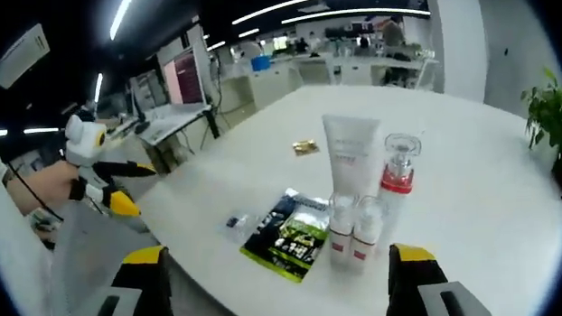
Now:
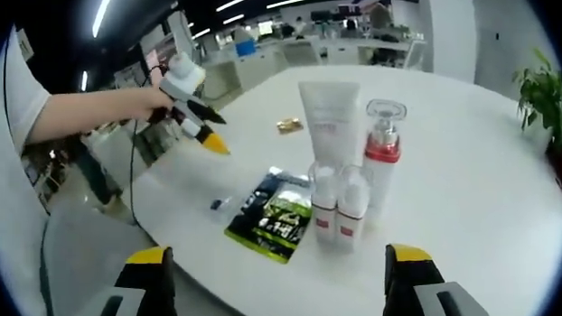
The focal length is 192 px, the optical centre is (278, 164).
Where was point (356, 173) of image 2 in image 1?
[372, 203]
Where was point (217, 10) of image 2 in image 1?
[232, 23]
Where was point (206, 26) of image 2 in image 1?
[221, 39]
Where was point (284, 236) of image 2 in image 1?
[299, 256]
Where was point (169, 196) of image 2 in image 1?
[184, 210]
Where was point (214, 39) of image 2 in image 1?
[229, 52]
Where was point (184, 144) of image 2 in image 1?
[199, 159]
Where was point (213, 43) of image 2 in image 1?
[228, 56]
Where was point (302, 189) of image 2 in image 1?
[317, 211]
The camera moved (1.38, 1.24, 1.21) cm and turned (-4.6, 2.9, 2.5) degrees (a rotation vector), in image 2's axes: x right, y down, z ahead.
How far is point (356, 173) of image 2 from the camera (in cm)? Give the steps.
Same point in image 1: (372, 203)
Lens distortion: too large to triangulate
Depth ≈ 15.8 cm
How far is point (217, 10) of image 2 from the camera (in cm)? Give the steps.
Same point in image 1: (232, 23)
Lens distortion: too large to triangulate
Depth ≈ 369.8 cm
